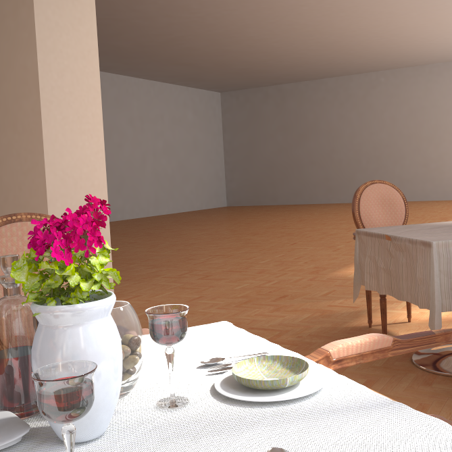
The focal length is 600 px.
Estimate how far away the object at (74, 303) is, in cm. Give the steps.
Edge pixels: (55, 216), (88, 440)
Real size ~ 28.3 cm
Size in the image = sqrt((88 - 55)**2 + (440 - 216)**2) = 226 px
Depth = focal length * real size / size in the image = 600 * 28.3 / 226 = 75.1 cm
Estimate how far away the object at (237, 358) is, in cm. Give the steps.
Edge pixels: (200, 361), (267, 354)
Real size ~ 11.5 cm
Size in the image = sqrt((267 - 200)**2 + (361 - 354)**2) = 67 px
Depth = focal length * real size / size in the image = 600 * 11.5 / 67 = 103.0 cm
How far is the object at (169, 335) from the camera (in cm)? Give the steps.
Edge pixels: (167, 304), (167, 408)
Real size ~ 14.6 cm
Size in the image = 408 - 304 = 104 px
Depth = focal length * real size / size in the image = 600 * 14.6 / 104 = 84.2 cm
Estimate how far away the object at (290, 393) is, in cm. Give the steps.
Edge pixels: (216, 390), (326, 381)
Real size ~ 16.8 cm
Size in the image = sqrt((326 - 216)**2 + (390 - 381)**2) = 110 px
Depth = focal length * real size / size in the image = 600 * 16.8 / 110 = 91.6 cm
